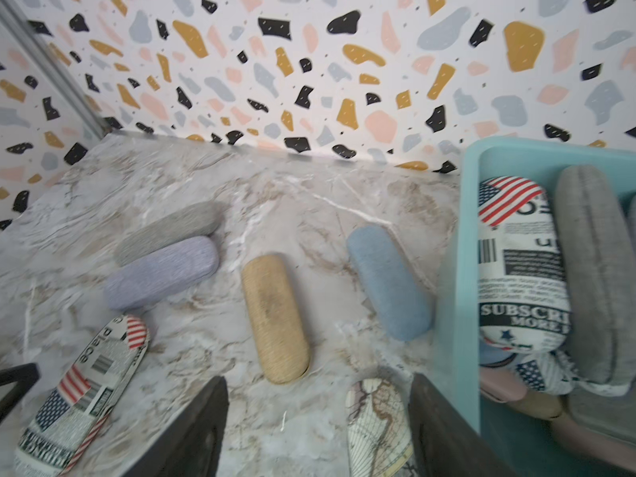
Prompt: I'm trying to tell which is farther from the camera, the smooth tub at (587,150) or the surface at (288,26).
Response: the surface at (288,26)

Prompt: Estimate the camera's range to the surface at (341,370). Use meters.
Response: roughly 0.318 meters

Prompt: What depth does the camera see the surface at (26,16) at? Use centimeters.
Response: roughly 51.1 centimeters

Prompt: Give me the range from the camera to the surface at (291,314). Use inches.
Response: roughly 12.9 inches

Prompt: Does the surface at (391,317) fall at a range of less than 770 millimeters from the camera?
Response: yes

